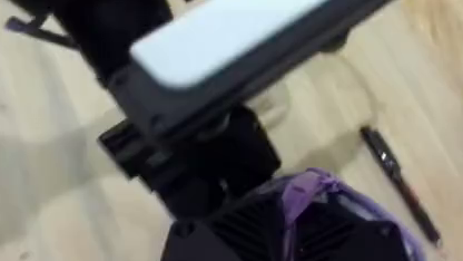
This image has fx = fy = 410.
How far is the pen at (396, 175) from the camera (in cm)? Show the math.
Actual size: about 13.1 cm
Edge pixels: (365, 127), (441, 244)
Apparent size = sqrt((441 - 365)^2 + (244 - 127)^2) = 140 px
Depth = focal length * actual size / apparent size = 410 * 13.1 / 140 = 38.4 cm
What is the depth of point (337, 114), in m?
0.413
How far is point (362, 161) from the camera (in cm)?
40.1
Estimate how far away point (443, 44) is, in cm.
43.7
